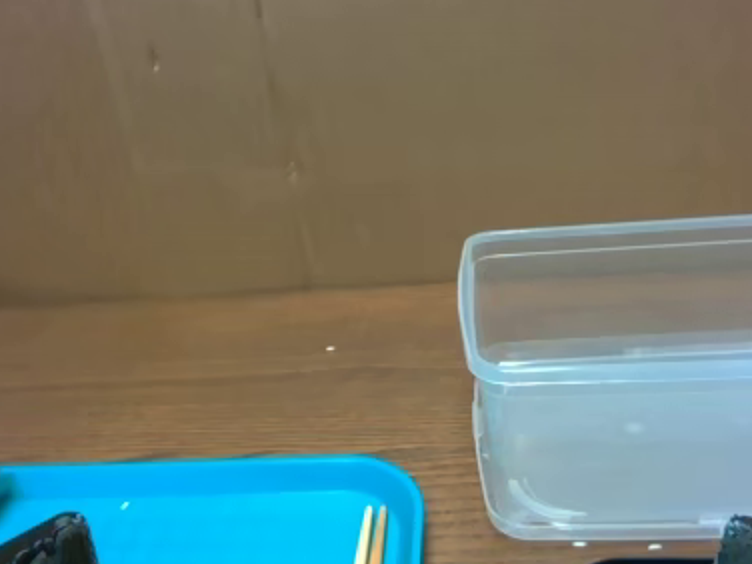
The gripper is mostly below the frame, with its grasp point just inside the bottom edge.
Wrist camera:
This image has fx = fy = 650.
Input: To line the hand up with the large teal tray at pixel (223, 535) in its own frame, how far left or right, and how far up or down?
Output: left by 10.0 centimeters / down by 19.0 centimeters
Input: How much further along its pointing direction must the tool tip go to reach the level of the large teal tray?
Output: ~20.2 centimeters
